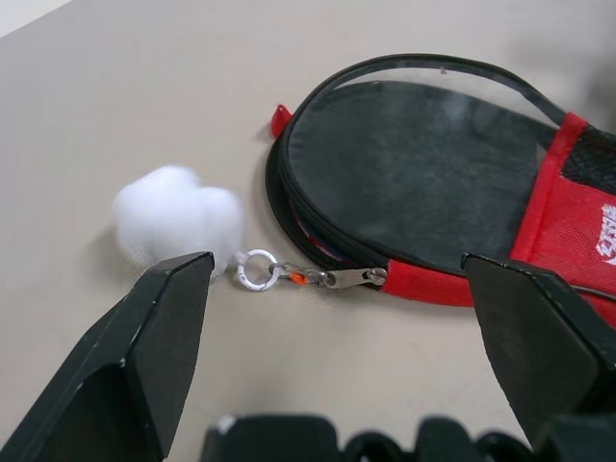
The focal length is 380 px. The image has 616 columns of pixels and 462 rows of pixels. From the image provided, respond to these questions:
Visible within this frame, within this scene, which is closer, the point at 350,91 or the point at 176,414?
the point at 176,414

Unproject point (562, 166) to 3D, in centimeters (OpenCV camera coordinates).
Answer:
(13.6, -3.5, 20.2)

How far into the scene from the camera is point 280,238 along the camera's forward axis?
19.0 cm

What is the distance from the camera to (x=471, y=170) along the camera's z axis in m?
0.205

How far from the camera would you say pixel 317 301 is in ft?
0.564

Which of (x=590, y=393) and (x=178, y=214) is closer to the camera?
(x=590, y=393)

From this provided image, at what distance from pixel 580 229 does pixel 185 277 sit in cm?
18.3

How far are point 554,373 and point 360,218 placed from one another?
4.73 inches

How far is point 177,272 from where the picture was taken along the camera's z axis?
7.8cm

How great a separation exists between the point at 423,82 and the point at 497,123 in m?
0.052

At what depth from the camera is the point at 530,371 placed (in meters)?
0.073

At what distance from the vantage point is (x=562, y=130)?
0.690 feet

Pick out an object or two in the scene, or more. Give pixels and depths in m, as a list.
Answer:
- white pom-pom (178, 217): 0.154 m

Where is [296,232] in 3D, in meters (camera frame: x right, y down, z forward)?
(-0.006, 0.000, 0.184)

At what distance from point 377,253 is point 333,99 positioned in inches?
4.30

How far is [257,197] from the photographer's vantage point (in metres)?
0.205

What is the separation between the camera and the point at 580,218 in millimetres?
181

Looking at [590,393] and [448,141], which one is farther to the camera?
[448,141]
